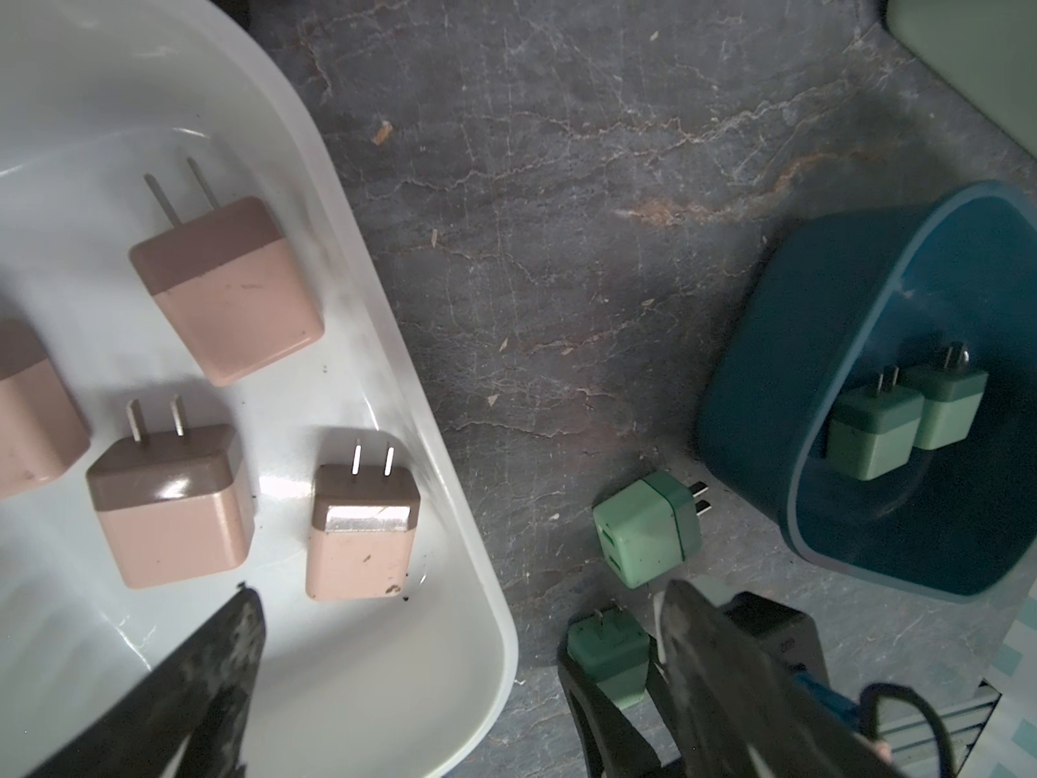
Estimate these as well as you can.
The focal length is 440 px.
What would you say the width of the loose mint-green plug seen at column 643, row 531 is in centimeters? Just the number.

5.4

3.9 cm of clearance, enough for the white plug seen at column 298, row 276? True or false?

not found

